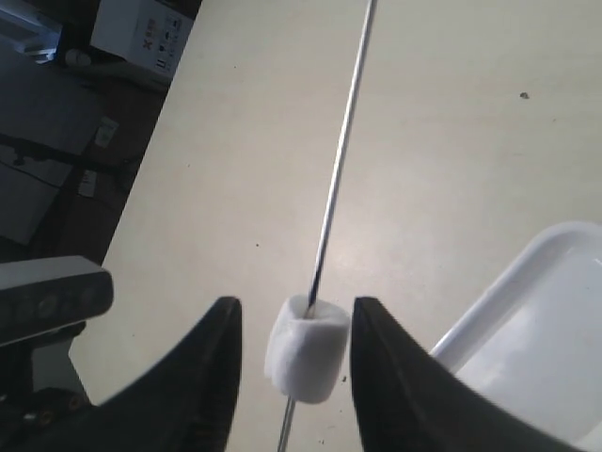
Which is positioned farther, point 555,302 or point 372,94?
point 372,94

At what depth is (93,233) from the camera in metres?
1.699

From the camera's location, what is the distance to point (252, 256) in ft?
1.708

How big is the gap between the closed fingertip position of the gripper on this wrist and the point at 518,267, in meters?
0.224

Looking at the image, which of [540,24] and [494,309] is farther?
[540,24]

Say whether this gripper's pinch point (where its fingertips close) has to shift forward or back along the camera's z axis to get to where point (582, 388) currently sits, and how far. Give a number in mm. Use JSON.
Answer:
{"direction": "forward", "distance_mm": 139}

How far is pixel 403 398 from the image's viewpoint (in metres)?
0.074

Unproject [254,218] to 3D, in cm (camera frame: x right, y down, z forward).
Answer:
(-5.3, 1.4, 53.7)

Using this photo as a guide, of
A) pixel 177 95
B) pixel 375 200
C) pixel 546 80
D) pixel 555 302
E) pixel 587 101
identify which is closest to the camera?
pixel 555 302

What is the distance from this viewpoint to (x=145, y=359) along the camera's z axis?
2.088 ft

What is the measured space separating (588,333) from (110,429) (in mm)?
279

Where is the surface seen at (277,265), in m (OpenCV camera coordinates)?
(-0.024, 0.061, 0.485)

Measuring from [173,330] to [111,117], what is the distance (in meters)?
1.397

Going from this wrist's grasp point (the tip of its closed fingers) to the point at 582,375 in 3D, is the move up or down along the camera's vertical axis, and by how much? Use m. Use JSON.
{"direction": "down", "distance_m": 0.062}

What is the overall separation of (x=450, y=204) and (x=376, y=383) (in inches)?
11.14

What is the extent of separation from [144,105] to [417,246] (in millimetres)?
1590

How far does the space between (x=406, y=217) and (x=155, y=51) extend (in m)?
1.364

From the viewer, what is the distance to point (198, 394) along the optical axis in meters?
0.074

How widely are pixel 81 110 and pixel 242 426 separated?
1.654m

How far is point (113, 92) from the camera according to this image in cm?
180.5

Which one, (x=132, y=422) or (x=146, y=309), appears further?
(x=146, y=309)

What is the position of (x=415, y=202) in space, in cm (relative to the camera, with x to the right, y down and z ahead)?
(9.4, -0.3, 37.8)

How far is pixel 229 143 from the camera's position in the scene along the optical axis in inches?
24.67

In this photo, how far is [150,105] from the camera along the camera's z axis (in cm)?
173.7

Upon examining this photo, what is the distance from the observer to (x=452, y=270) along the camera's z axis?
1.109 feet

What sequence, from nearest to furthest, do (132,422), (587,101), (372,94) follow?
(132,422) → (587,101) → (372,94)

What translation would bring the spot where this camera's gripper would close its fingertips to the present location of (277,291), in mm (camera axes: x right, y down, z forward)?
(-22, 55, 352)
